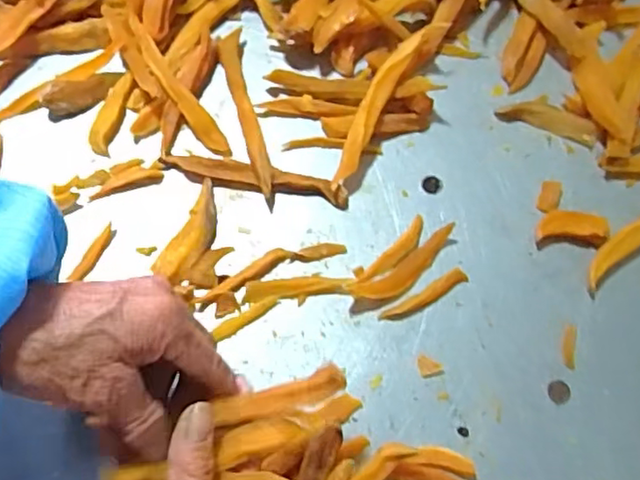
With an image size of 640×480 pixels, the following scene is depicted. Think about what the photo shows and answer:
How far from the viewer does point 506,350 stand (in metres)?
0.423

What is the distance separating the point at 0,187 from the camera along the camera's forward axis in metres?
0.287

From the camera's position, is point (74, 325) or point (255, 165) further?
point (255, 165)

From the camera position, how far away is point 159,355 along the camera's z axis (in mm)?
291

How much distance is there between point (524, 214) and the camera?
0.460 meters

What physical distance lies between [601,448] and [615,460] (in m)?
0.011

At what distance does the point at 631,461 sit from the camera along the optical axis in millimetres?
405

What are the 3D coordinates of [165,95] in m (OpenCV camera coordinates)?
(-0.115, -0.108, 0.460)

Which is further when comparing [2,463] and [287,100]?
[287,100]

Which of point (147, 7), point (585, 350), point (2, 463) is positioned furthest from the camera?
point (147, 7)

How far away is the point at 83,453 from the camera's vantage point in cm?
38.5

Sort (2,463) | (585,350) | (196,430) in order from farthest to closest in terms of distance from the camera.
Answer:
(585,350), (2,463), (196,430)

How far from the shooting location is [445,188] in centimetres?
46.7

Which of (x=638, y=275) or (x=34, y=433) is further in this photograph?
(x=638, y=275)

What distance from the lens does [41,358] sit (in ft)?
0.875

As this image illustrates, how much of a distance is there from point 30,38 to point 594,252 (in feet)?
1.498

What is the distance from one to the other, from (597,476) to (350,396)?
0.546ft

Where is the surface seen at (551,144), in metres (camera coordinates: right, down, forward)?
(0.179, -0.074, 0.481)

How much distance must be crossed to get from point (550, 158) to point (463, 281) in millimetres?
126

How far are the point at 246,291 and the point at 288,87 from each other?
16.5 cm

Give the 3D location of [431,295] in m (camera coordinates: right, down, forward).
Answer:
(0.078, 0.039, 0.432)

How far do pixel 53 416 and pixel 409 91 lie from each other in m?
0.335

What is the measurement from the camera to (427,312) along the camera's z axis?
428mm
